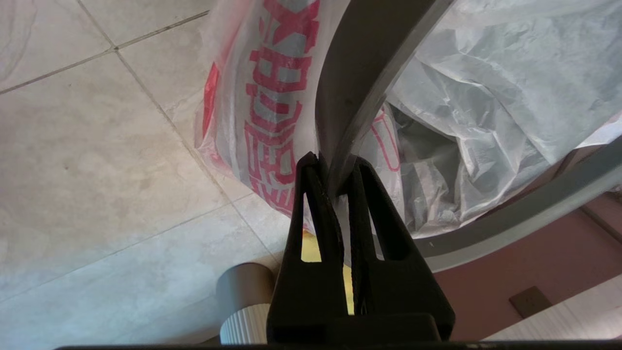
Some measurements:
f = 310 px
1. Of the point at (428, 227) and the point at (43, 242), which one is farther from the camera?
the point at (43, 242)
2. Of the point at (425, 74) and the point at (71, 101), which one is farther from the camera?
the point at (71, 101)
3. Of the point at (207, 192) and the point at (516, 123), which one is farther from the camera?
the point at (207, 192)
4. The point at (147, 210) is how far from the camera?
approximately 19.8 in
